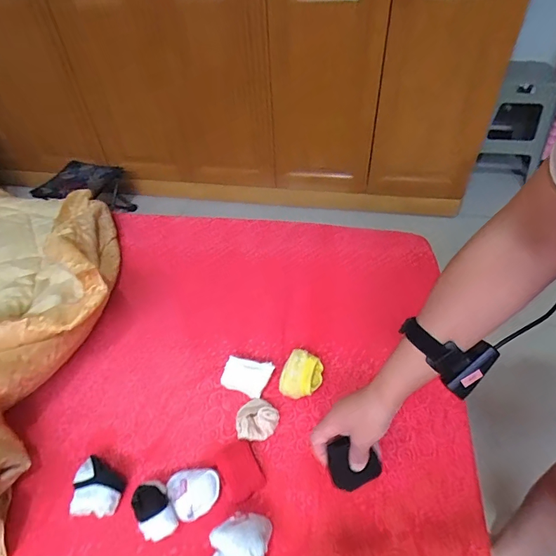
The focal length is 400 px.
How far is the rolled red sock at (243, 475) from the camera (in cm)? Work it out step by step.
Opposite edges: (228, 444), (251, 497)
Physical span ≈ 8.1 cm
Span in the image = √((251 − 228)² + (497 − 444)²) = 58 px
Distance = focal length × physical span / span in the image = 400 × 8.1 / 58 = 55.9 cm
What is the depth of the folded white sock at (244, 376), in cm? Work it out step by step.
Opposite edges: (224, 365), (267, 383)
Physical span ≈ 7.8 cm
Span in the image = √((267 − 224)² + (383 − 365)²) = 47 px
Distance = focal length × physical span / span in the image = 400 × 7.8 / 47 = 66.4 cm
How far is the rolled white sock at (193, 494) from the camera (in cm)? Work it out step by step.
Opposite edges: (165, 487), (220, 487)
Physical span ≈ 7.6 cm
Span in the image = 220 − 165 = 55 px
Distance = focal length × physical span / span in the image = 400 × 7.6 / 55 = 55.3 cm
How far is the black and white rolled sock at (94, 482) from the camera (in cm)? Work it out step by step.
Opposite edges: (98, 456), (98, 518)
Physical span ≈ 8.7 cm
Span in the image = 518 − 456 = 62 px
Distance = focal length × physical span / span in the image = 400 × 8.7 / 62 = 56.1 cm
